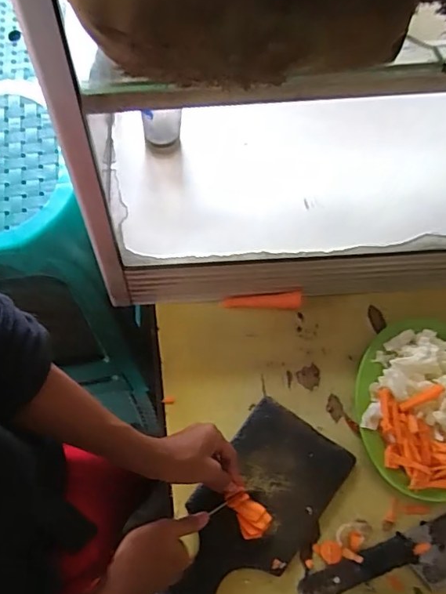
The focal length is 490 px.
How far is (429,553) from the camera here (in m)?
0.583

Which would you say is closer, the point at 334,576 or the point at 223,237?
the point at 334,576

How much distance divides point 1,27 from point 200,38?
2.685ft

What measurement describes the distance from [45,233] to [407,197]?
53.8 centimetres

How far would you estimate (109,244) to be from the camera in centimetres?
60.8

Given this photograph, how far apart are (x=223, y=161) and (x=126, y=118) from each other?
15.5 centimetres

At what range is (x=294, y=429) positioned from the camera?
0.648 metres

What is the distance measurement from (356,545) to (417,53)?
20.95 inches

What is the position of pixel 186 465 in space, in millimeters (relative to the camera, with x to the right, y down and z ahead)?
(-37, 176, 491)

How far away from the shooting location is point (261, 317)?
2.426 feet

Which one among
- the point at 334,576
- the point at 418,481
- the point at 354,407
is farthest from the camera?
the point at 354,407

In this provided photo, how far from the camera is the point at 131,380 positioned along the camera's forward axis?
39.35 inches

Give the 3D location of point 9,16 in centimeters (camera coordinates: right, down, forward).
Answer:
(-42.6, -54.3, 103.0)

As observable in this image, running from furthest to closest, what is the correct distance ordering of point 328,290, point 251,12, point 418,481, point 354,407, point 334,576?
1. point 328,290
2. point 354,407
3. point 418,481
4. point 334,576
5. point 251,12

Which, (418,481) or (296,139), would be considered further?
(296,139)

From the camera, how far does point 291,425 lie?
2.136 feet

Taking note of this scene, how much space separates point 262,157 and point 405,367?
1.213 ft

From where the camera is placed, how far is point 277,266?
68.3 cm

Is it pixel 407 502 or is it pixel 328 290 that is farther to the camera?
pixel 328 290

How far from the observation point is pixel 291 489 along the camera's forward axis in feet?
1.972

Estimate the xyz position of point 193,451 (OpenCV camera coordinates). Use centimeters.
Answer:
(-3.2, 16.6, 50.5)

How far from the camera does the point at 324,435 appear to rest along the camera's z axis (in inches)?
25.93

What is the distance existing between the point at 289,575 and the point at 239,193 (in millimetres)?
545
